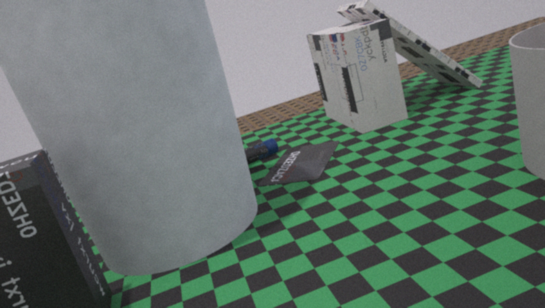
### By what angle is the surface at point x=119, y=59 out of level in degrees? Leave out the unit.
88

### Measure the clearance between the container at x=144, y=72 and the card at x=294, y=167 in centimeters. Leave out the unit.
1.4

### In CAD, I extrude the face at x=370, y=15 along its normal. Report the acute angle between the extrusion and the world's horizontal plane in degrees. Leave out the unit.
44

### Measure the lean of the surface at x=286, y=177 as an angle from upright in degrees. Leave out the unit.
90

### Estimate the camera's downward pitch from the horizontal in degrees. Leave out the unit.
17

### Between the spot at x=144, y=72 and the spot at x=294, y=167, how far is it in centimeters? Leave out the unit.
18.0

